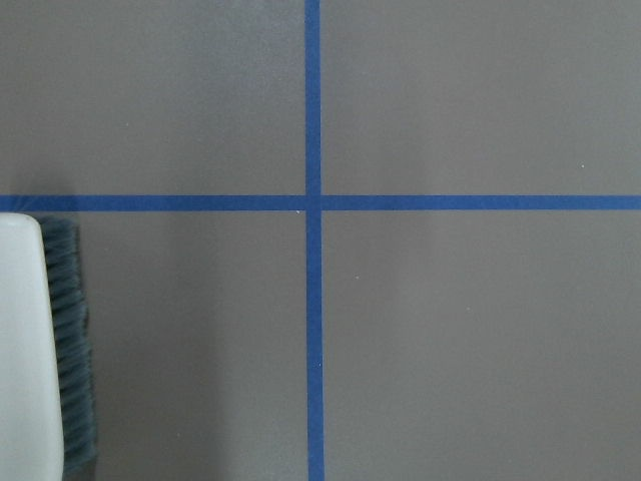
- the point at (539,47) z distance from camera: 315 mm
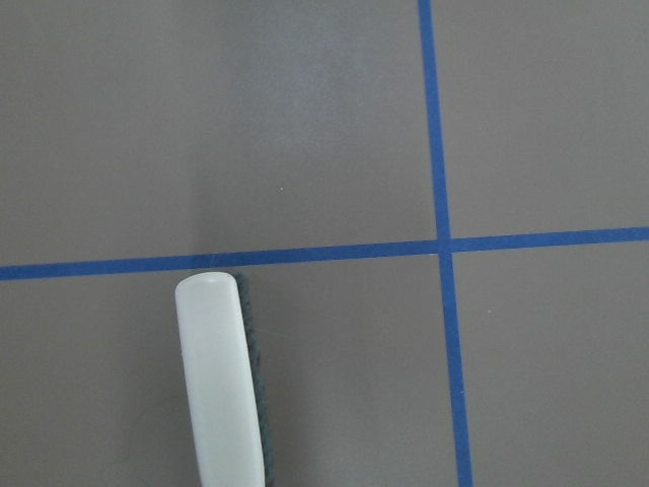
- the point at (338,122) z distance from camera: 348 mm
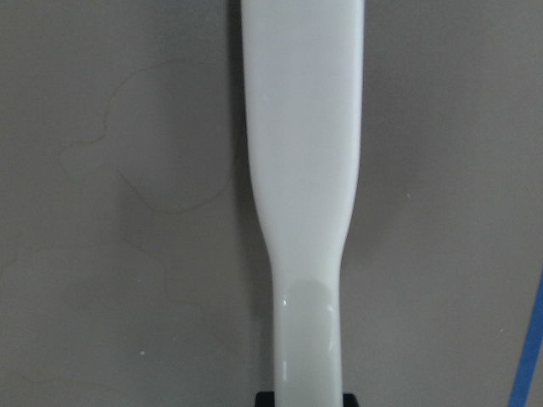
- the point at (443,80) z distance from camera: 182 mm
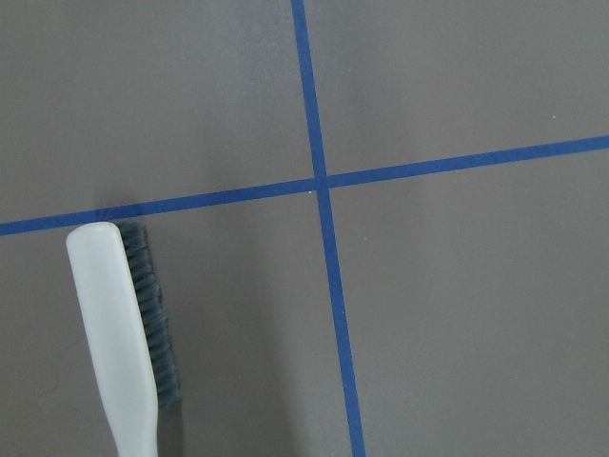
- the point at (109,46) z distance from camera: 357 mm
